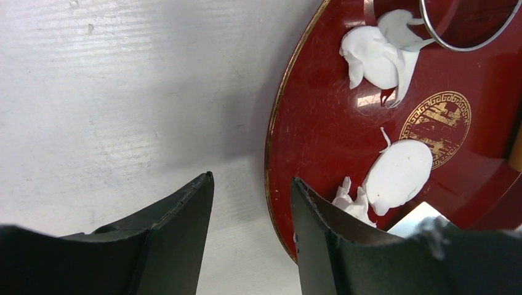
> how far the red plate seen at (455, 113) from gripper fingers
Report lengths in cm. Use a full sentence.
The red plate seen at (455, 113) lies roughly 17.8 cm from the fingertips.
